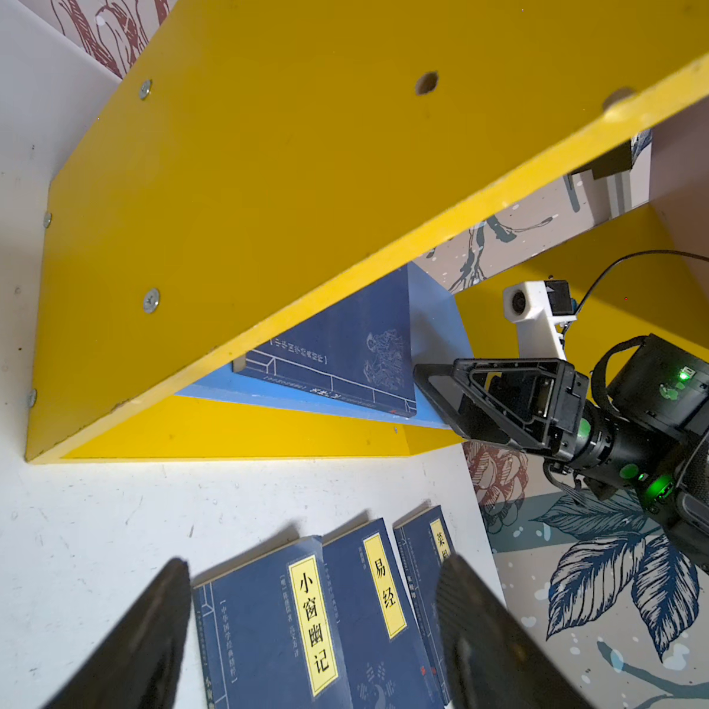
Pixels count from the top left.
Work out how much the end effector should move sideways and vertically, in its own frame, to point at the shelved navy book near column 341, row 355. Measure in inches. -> You'd move 0.8 inches right and 1.3 inches down.
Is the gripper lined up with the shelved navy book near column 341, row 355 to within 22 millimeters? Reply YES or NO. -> NO.
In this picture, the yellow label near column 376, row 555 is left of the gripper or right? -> Right for the yellow label near column 376, row 555.
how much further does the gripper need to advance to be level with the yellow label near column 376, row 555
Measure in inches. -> 9.5 inches from the fingertips.
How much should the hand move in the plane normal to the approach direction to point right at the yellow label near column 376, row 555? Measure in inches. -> You'd move 3.0 inches right and 12.2 inches down.
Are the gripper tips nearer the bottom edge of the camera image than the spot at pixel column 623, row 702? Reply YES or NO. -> NO.
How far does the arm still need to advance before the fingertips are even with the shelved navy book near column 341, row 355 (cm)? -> The shelved navy book near column 341, row 355 is 16.4 centimeters ahead.
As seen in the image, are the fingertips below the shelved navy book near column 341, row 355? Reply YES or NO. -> YES.
